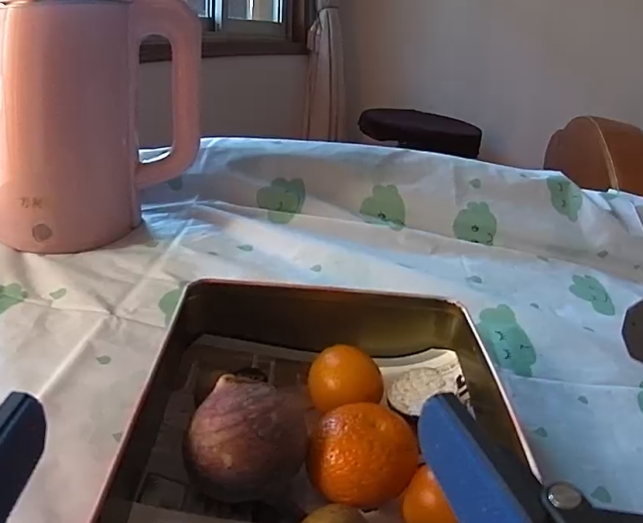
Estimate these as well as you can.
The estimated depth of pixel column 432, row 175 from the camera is eighteen inches.
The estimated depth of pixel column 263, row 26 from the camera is seventy-nine inches.
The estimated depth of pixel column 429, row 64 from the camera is ninety-three inches.
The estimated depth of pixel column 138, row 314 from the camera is eleven inches.
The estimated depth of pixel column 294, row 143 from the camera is nineteen inches.
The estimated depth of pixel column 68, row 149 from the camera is twelve inches.
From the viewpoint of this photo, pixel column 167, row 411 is eight inches away.
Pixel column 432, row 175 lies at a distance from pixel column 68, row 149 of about thirteen inches.
